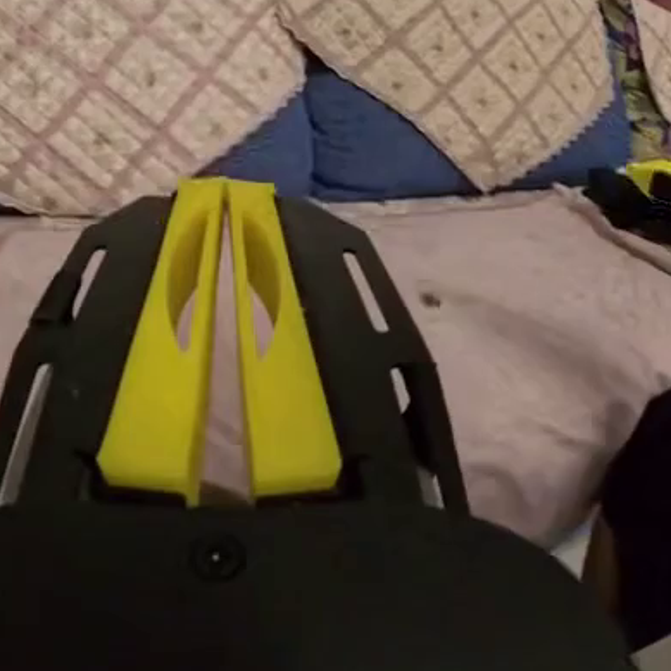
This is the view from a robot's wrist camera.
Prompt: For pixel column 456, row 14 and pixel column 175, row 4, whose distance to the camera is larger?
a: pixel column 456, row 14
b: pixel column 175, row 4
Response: a

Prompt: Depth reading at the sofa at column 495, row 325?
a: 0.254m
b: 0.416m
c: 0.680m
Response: c

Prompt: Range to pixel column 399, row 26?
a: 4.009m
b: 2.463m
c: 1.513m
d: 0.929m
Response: d

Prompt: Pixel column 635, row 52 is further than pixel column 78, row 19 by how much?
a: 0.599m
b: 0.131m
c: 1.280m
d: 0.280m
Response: a

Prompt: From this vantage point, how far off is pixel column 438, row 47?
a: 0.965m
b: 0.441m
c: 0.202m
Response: a

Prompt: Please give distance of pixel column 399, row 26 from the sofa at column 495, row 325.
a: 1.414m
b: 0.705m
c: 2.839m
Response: b

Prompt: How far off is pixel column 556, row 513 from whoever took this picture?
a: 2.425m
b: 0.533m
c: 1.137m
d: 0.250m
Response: b

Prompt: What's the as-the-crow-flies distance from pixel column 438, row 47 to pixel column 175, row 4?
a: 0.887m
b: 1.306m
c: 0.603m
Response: c

